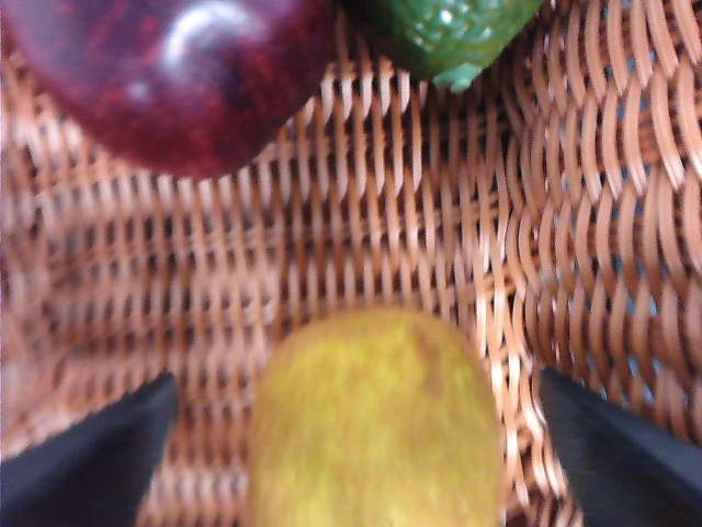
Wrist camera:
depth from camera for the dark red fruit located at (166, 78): About 3.4 inches.
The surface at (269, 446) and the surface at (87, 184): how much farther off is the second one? About 1.5 inches.
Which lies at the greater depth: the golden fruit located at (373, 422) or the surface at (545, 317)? The surface at (545, 317).
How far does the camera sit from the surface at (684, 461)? About 3.1 inches.
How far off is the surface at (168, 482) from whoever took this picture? About 5.7 inches.
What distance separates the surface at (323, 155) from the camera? About 5.5 inches.
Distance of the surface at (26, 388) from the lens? About 5.3 inches.
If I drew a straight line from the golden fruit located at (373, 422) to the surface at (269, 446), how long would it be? About 0.9 inches.
